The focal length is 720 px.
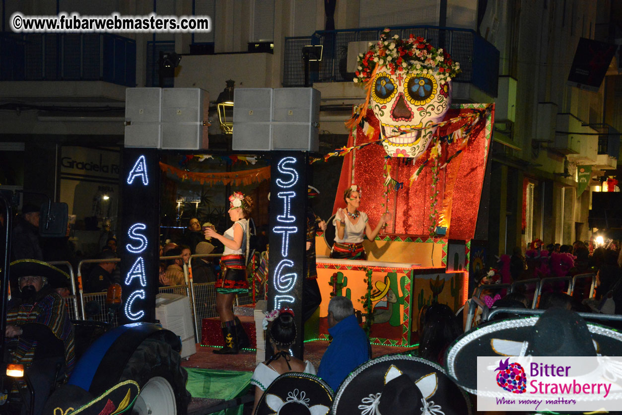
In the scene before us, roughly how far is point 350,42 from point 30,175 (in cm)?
884

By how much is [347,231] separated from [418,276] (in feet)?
3.88

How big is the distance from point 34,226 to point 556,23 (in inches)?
834

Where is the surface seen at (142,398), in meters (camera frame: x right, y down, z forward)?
(-1.23, 1.40, 5.23)

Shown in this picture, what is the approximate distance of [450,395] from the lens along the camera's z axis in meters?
3.50

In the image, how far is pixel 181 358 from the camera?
8469mm

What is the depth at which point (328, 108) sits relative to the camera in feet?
55.0

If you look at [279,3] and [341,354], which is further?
[279,3]

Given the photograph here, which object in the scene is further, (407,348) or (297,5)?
(297,5)

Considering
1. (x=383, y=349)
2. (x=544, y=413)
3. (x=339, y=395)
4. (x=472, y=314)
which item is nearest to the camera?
(x=544, y=413)

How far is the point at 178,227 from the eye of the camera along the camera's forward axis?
18016mm

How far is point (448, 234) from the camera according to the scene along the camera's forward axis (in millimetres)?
11398

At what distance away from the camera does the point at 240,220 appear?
28.4 ft

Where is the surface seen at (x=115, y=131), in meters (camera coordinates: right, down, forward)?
(-4.92, -1.91, 18.11)

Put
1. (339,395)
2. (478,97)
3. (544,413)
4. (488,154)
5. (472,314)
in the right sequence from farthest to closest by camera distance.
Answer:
(478,97) → (488,154) → (472,314) → (339,395) → (544,413)

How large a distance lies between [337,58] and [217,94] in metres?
3.05

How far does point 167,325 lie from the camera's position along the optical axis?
8375 millimetres

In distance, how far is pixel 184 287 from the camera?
10.0 m

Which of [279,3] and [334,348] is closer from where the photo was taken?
[334,348]

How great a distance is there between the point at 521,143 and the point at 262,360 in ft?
51.7

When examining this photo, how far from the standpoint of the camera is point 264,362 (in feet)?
18.0

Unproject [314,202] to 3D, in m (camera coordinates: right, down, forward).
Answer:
(0.08, -0.11, 16.97)

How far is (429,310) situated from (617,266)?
4.91 meters
